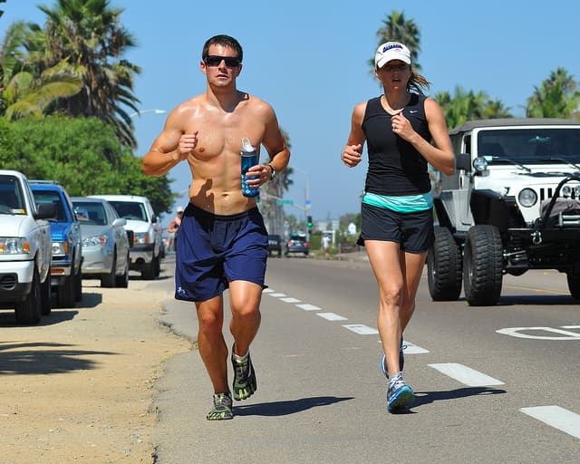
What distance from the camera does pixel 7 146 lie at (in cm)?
4031

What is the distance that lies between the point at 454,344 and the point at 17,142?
3805 centimetres

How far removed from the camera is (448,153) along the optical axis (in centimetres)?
814

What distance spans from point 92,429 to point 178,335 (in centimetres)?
680

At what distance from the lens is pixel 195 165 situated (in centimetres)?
775

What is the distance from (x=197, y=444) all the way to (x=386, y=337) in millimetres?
1633

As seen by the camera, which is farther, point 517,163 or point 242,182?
point 517,163

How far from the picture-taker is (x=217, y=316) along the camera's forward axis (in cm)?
770

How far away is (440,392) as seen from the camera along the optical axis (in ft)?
28.5

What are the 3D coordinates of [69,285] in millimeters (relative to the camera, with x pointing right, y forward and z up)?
(-2994, 18547, -719)

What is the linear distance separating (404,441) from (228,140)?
206 cm

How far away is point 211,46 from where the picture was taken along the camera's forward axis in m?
7.72

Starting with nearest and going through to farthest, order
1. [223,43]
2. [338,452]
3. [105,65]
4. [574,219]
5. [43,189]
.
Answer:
[338,452], [223,43], [574,219], [43,189], [105,65]

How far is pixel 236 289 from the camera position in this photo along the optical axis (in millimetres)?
7594

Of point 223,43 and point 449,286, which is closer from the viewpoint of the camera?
point 223,43

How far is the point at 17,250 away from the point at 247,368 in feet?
23.8

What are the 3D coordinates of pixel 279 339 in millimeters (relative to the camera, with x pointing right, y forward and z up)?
(-103, 13492, -1060)

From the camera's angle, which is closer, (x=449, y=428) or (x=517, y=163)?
(x=449, y=428)

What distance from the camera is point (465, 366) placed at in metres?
10.2

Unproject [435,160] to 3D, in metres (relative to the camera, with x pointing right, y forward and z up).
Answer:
(0.86, 8.07, 0.42)

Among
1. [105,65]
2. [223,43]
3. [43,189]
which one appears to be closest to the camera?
[223,43]

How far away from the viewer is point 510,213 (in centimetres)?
1695

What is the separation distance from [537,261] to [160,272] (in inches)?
898
